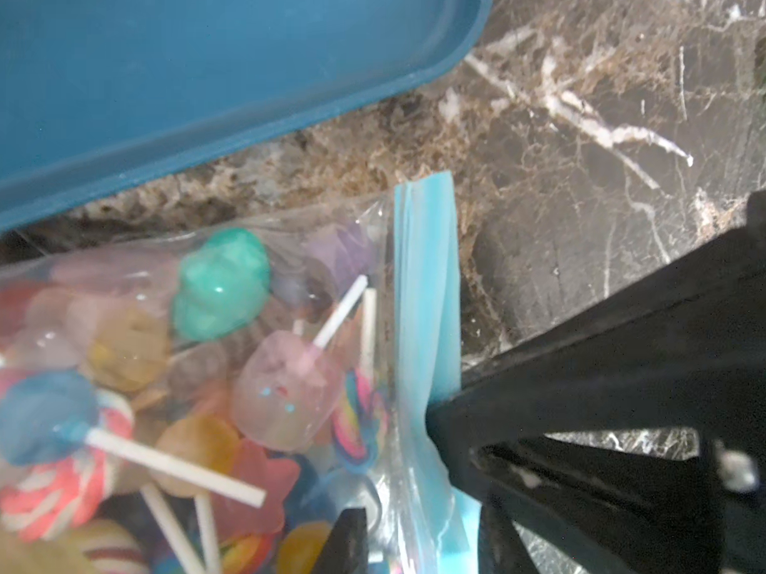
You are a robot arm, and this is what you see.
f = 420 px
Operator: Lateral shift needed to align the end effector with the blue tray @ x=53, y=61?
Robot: Left: 2.8 inches.
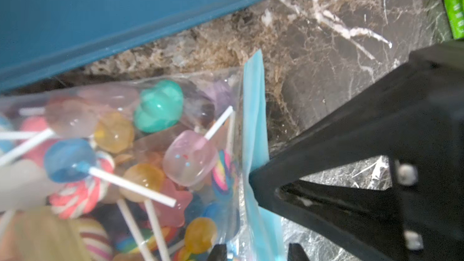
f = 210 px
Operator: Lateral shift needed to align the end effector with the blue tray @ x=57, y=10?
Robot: Left: 3.1 inches.
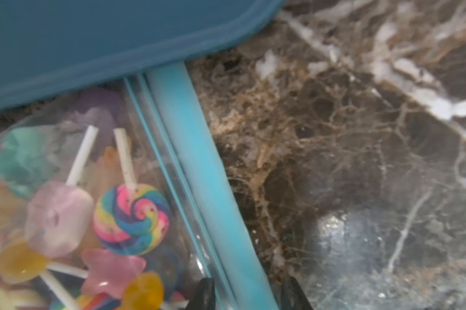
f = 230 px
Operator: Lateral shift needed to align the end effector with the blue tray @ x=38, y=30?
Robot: Left: 2.9 inches.
